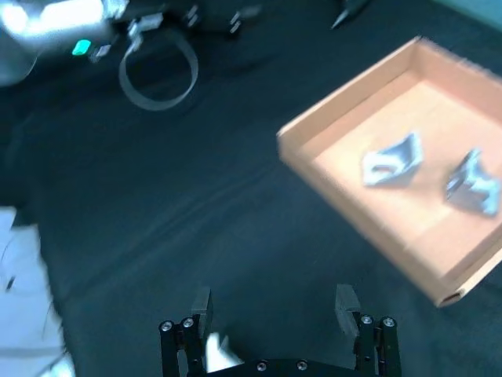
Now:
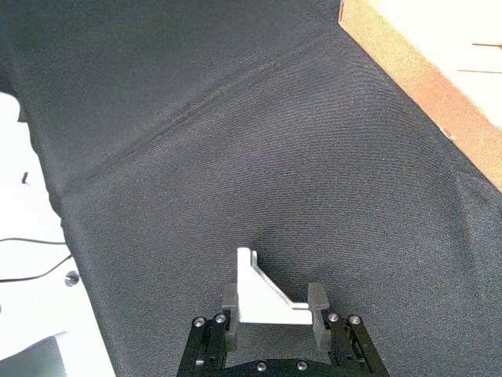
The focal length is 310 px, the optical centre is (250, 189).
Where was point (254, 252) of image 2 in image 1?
[226, 337]
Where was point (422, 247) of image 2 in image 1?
hidden
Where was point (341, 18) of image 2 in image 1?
[280, 155]
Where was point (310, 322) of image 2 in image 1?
out of view
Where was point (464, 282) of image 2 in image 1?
hidden
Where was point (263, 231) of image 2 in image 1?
[231, 320]
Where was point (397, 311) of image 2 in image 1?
out of view
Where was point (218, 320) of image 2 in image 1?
on the gripper
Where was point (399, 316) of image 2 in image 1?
out of view
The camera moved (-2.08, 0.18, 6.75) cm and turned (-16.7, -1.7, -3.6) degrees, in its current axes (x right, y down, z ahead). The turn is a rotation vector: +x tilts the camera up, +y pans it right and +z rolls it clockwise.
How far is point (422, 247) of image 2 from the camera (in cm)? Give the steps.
Match in image 1: hidden, so can't triangulate
Estimated depth ≈ 19.3 cm
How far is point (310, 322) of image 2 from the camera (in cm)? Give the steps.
Match in image 1: out of view, so can't triangulate
Estimated depth ≈ 15.8 cm
